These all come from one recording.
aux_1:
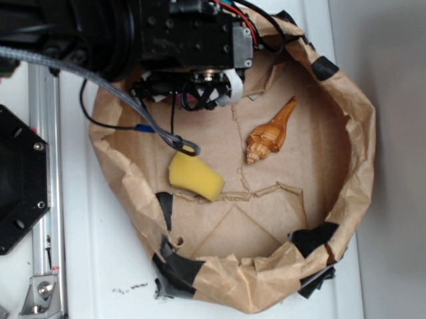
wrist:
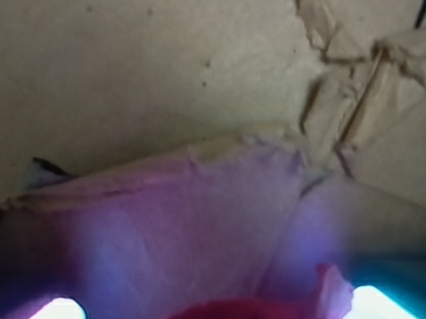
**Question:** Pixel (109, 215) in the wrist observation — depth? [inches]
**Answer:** 2.5

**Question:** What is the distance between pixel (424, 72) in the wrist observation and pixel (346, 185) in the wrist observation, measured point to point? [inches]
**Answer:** 1.0

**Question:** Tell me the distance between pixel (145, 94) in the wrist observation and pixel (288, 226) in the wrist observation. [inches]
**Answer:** 1.5

